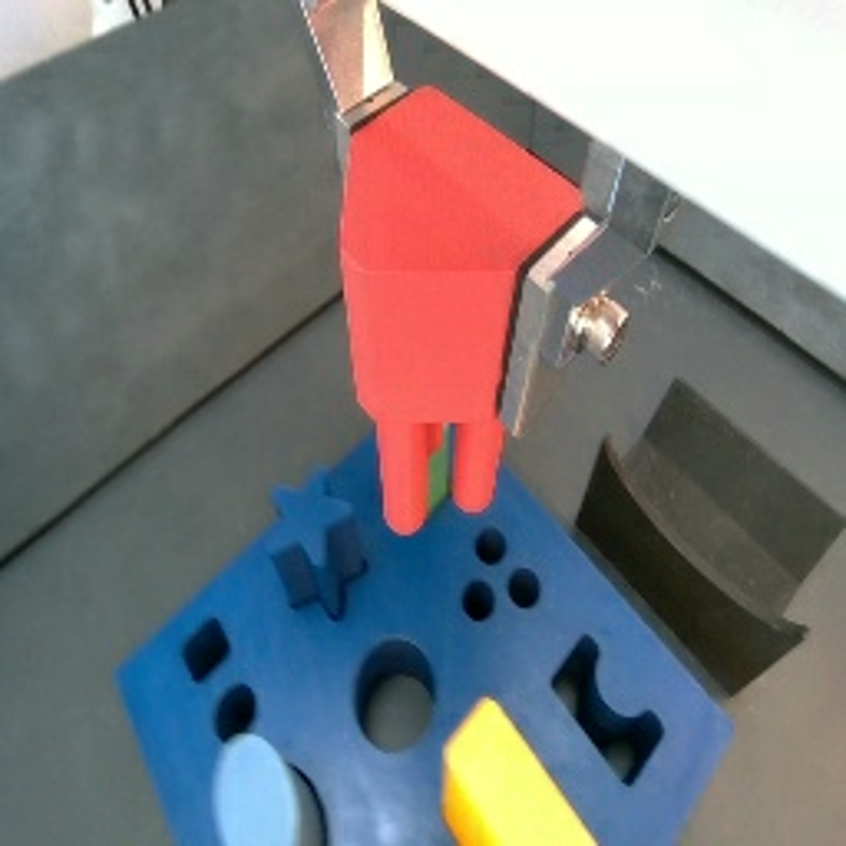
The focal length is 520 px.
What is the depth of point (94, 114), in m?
0.37
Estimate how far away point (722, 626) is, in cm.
28.6
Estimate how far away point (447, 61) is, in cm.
49.0
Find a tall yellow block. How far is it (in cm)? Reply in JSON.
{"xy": [497, 791], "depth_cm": 15.3}
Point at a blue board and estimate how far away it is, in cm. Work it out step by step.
Pixel: (500, 603)
Opposite edges: (150, 642), (662, 642)
Size in pixels = 662 - 150 = 512 px
Real size ~ 27.6 cm
Depth = focal length * real size / size in pixels = 520 * 27.6 / 512 = 28.0 cm
